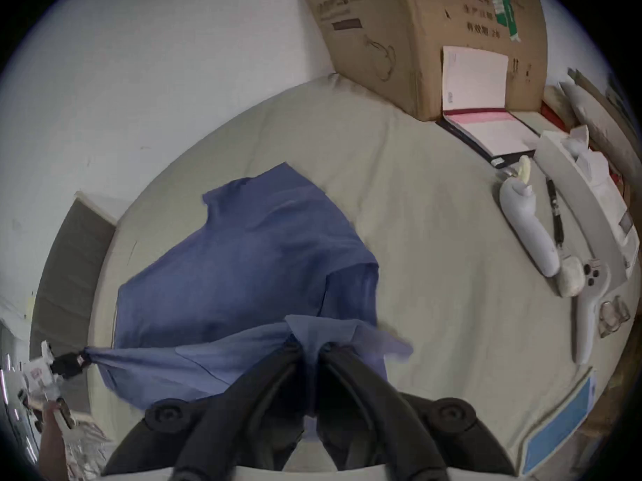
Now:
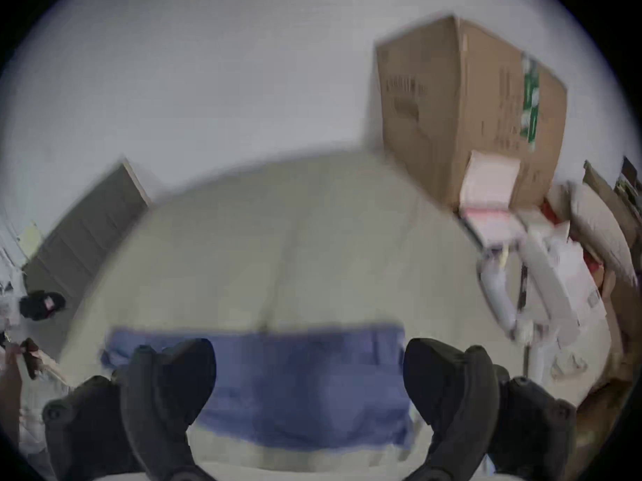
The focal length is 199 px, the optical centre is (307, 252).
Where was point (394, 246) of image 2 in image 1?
[368, 183]
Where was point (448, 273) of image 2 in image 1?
[454, 206]
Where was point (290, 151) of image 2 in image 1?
[232, 114]
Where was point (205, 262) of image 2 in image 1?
[160, 271]
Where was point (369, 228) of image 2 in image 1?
[328, 169]
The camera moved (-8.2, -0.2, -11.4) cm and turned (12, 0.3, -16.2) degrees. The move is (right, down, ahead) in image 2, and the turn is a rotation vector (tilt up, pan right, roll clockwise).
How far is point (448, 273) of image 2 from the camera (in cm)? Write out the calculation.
Same point in image 1: (454, 206)
Lens distortion: too large to triangulate
Depth: about 32.8 cm
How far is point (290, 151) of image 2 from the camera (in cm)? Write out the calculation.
Same point in image 1: (232, 114)
Lens distortion: too large to triangulate
Depth: about 92.3 cm
